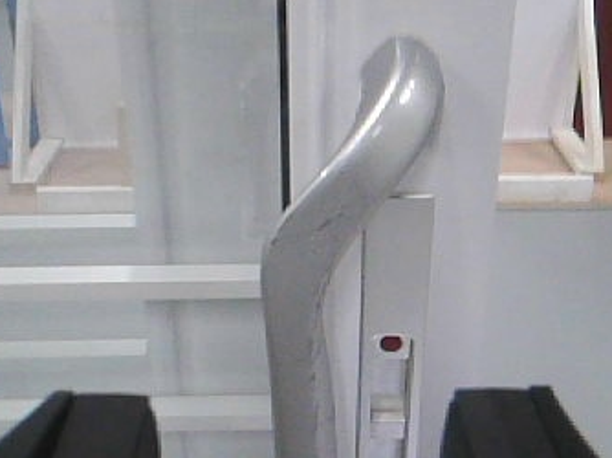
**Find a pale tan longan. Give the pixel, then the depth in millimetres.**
I don't see the pale tan longan anywhere in the frame.

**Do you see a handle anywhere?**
yes

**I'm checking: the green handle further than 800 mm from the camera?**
I can't see the green handle here.

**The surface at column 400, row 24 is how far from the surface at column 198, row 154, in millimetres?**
approx 99 mm

